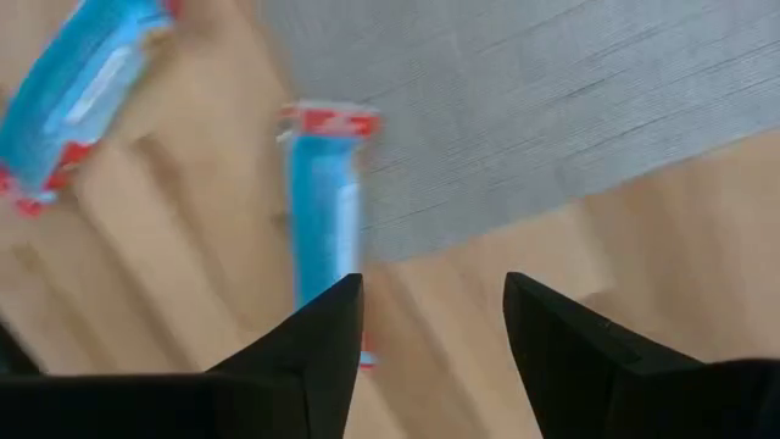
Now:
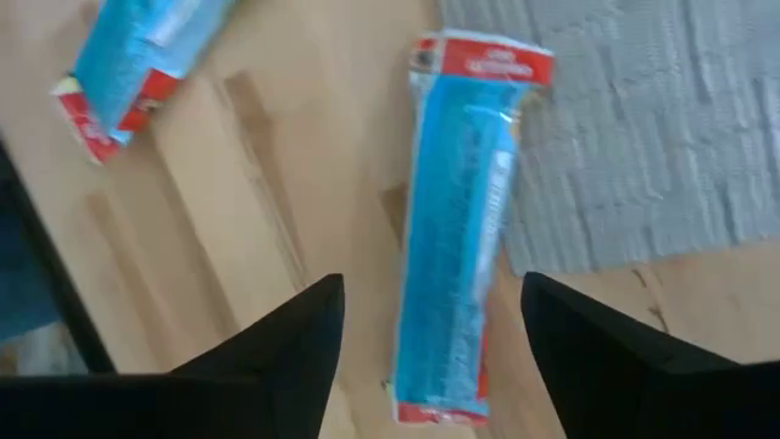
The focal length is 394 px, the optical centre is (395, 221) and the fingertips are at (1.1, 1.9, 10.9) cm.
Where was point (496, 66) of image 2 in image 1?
[338, 125]
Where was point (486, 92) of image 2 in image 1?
[333, 143]
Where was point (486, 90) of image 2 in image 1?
[333, 142]
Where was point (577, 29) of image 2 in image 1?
[390, 95]
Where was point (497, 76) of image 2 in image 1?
[340, 132]
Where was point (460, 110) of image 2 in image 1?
[317, 156]
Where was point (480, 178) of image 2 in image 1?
[336, 204]
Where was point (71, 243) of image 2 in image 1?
[2, 290]
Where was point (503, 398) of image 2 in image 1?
[385, 352]
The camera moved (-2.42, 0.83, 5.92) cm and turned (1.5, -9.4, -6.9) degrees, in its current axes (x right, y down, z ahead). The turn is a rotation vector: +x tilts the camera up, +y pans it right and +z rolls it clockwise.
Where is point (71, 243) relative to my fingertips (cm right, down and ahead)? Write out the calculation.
Match in image 1: (2, 290)
Lens distortion: small
Without the rotation = (2, 290) rotated by (-1.5, 9.4, 6.9) degrees = (108, 253)
Disparity in x = 108 - 71 = 37 px
Pixels from centre = 108 - 395 = -287 px
Depth = (focal length × move right - pixels from centre × move ahead) / disparity = (394 × (-2.42) - (-287) × 5.92) / 37 = (-953.48 - (-1699.04)) / 37 = 745.56 / 37 = 20.2 cm
Right of the camera ≈ -16.9 cm
Down from the camera ≈ 1.1 cm
From the fingertips = (right, down, depth) - fingertips = (-16.9, 1.1, 20.2) - (1.1, 1.9, 10.9) = (-18.0, -0.8, 9.3) cm
If I closed now, would that point be between the fingertips? no
